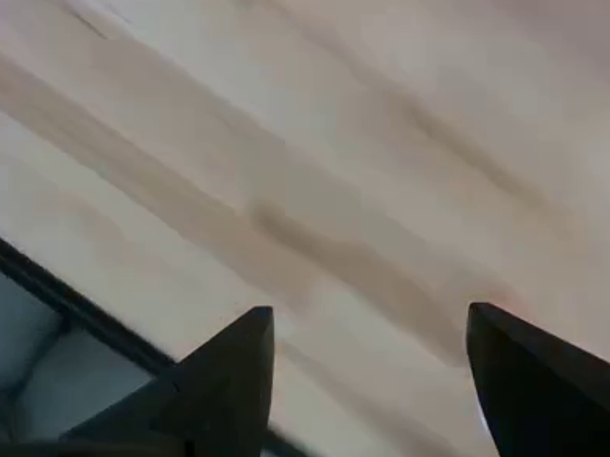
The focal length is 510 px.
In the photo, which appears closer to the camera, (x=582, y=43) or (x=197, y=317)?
(x=582, y=43)

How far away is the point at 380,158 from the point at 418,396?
12.0 cm

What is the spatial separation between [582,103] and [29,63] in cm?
24.9

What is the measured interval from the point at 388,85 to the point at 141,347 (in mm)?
204

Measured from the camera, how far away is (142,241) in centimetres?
27.5

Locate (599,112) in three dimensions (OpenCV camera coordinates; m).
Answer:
(0.107, -0.042, 0.181)

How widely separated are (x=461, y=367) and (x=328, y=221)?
0.303 ft

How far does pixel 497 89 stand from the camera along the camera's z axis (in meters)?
0.191

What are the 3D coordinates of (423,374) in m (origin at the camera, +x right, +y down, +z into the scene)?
(0.057, 0.070, 0.244)

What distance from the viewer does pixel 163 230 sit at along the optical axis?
0.268m

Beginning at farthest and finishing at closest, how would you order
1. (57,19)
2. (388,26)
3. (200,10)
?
(57,19)
(200,10)
(388,26)

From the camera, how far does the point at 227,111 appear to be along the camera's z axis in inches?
9.15

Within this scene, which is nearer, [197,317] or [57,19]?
[57,19]

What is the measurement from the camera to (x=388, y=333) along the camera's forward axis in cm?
24.3

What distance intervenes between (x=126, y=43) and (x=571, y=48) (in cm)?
18.5

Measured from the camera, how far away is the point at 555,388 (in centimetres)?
7.1

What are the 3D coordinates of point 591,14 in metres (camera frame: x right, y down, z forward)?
(0.099, -0.073, 0.172)

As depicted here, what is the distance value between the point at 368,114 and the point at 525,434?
0.154 m

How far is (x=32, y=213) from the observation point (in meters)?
0.295

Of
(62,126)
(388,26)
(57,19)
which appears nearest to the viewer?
(388,26)

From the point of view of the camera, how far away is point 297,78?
21.7 centimetres

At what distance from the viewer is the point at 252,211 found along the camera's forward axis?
9.69 inches

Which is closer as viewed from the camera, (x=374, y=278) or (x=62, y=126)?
(x=374, y=278)
